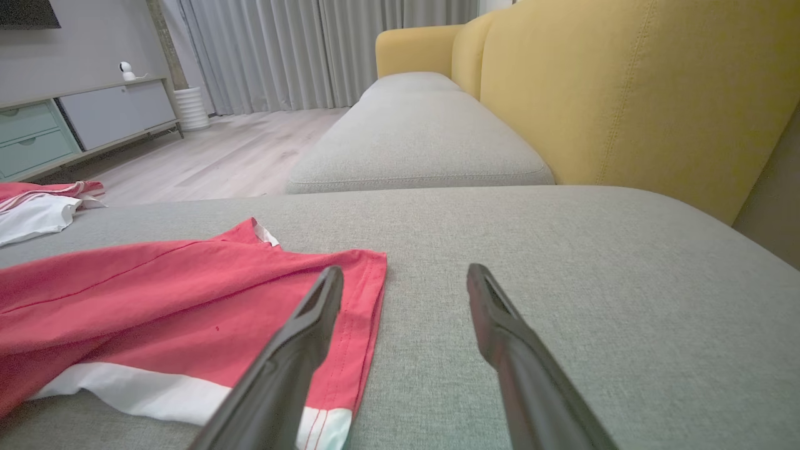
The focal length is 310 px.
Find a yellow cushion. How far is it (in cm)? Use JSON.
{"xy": [642, 86], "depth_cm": 43.8}
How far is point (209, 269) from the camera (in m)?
0.216
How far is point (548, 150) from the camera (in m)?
0.661
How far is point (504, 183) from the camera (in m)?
0.580
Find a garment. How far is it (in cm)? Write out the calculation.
Position in the image: (140, 322)
Edges: (177, 420), (196, 241)
Span in pixels = √((196 - 177)² + (420 - 241)²) = 180 px
Physical span ≈ 11.7 cm
Distance = focal length × physical span / span in pixels = 310 × 11.7 / 180 = 20.1 cm
